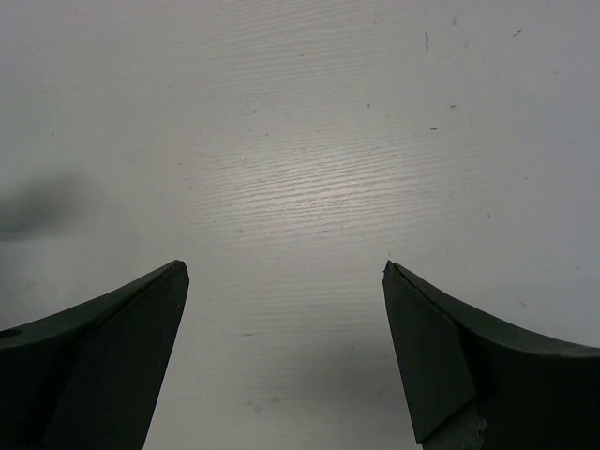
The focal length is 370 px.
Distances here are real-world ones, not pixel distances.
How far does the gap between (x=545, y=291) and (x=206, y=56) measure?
316 mm

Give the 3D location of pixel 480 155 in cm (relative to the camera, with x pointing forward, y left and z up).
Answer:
(26.4, -13.0, 5.5)

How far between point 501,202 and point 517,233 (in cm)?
2.4

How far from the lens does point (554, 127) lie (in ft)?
0.842

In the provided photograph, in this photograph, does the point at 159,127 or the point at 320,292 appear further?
the point at 159,127

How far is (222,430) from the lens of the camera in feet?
0.922

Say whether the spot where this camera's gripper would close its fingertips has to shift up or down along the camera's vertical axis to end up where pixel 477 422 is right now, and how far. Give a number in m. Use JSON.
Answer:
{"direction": "down", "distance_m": 0.022}

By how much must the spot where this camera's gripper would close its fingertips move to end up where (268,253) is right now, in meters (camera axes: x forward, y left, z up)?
(0.136, 0.018, -0.001)

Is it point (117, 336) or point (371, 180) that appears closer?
point (117, 336)

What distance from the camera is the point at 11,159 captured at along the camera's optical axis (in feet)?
1.096

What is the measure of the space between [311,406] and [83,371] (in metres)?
0.223

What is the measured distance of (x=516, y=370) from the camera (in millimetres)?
60

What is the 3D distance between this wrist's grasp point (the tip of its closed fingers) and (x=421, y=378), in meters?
0.066

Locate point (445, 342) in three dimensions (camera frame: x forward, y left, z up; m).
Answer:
(0.089, -0.035, -0.027)

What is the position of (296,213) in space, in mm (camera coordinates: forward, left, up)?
(284, 3, 13)

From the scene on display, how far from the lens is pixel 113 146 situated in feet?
1.039

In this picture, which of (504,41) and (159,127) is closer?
(504,41)

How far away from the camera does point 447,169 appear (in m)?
0.267

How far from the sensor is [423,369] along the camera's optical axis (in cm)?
10.4

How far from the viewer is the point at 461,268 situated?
0.260 meters

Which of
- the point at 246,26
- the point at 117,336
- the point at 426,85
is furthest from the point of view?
the point at 246,26

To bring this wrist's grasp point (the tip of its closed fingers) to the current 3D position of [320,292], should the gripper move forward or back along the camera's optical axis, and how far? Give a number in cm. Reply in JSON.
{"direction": "forward", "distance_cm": 12.7}

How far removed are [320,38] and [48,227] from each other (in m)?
0.284

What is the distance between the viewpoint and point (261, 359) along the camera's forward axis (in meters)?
0.280

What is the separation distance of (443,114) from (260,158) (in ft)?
0.469

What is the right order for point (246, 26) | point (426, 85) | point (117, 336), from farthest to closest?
point (246, 26), point (426, 85), point (117, 336)

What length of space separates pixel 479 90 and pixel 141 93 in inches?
10.82
